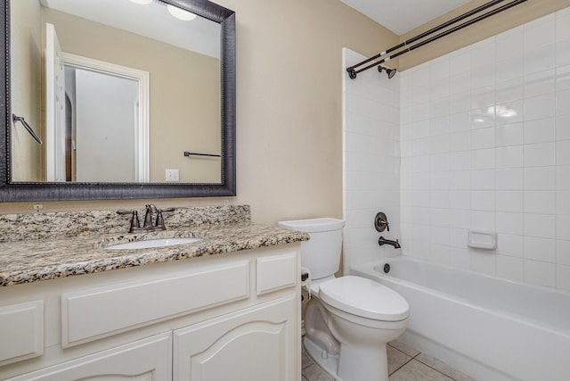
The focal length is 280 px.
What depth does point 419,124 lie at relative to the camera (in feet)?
7.81

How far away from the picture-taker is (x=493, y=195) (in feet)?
6.40

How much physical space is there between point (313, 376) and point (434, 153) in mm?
1871

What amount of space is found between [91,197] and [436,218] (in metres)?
2.35

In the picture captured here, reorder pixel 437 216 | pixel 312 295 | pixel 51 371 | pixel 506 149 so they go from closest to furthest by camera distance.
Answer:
1. pixel 51 371
2. pixel 312 295
3. pixel 506 149
4. pixel 437 216

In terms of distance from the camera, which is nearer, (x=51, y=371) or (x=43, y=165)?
(x=51, y=371)

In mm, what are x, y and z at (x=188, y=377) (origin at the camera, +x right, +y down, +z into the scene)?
(-305, 591, 872)

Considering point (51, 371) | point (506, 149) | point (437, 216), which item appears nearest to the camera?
point (51, 371)

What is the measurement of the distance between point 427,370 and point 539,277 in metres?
0.97

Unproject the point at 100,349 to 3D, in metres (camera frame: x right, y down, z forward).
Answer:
(-0.50, 0.43, 0.74)

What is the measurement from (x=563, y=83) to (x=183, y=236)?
233 cm

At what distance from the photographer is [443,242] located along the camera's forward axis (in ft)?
7.30

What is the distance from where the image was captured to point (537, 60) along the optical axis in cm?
177

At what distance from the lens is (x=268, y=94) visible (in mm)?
1684

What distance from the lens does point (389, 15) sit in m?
2.25

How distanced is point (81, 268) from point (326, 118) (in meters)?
1.67

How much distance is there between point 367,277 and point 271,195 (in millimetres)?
930

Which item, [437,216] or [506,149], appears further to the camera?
[437,216]

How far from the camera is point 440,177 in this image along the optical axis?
88.5 inches

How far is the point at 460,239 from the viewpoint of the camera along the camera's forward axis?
7.00 feet

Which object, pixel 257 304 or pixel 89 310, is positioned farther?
pixel 257 304

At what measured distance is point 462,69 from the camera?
2.12 metres

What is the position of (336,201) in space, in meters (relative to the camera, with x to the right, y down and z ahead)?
(0.38, 0.08, 2.04)
